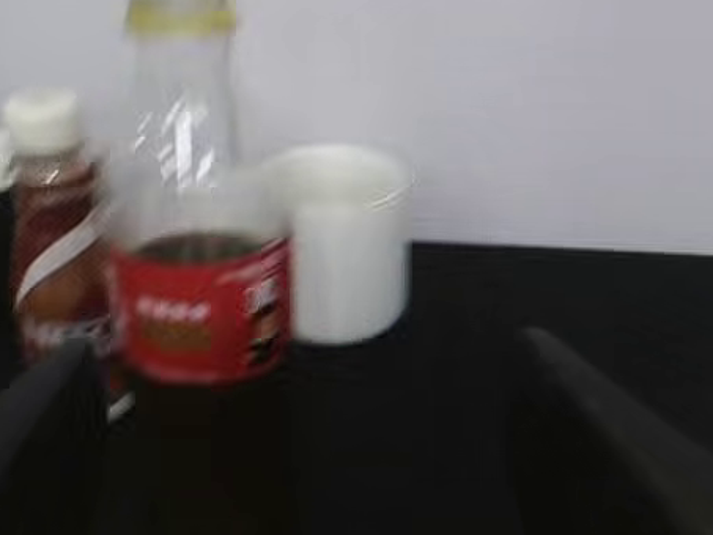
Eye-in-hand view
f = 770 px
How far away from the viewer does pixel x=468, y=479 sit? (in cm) Roughly 38.6 centimetres
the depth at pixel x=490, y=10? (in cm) Roughly 50.5 centimetres
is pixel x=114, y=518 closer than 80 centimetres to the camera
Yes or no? Yes
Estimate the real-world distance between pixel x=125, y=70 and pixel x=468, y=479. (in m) Roughly 0.379 metres
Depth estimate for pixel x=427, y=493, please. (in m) Roughly 0.378 metres
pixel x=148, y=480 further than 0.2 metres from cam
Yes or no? Yes
